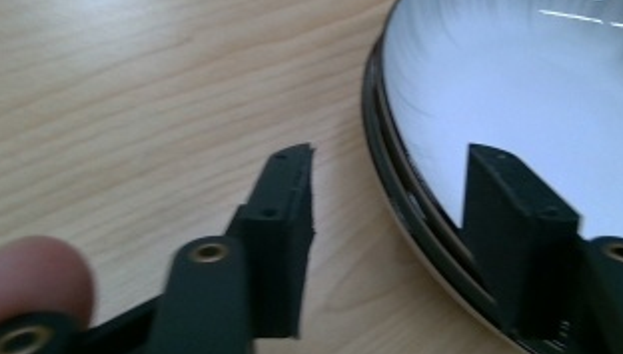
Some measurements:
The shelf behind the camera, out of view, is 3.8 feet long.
Question: Point <370, 327> nearer to the lens than the plate located at <606, 97>?
Answer: yes

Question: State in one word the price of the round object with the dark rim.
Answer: Unknown

Question: Could you estimate how far point <18, 141> is from the camera, in mm? Digits only.
Answer: 159

Question: what depth is point <596, 267> at
Answer in mm. Digits only.
Answer: 60

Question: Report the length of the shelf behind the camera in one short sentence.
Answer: The shelf is 3.8 feet long.

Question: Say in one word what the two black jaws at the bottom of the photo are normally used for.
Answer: Gripping

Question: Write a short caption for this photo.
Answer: Black jaws near a dark-rimmed round object

Question: If I'm looking through this camera, how far away is point <290, 115>, in mm? Digits only.
Answer: 181

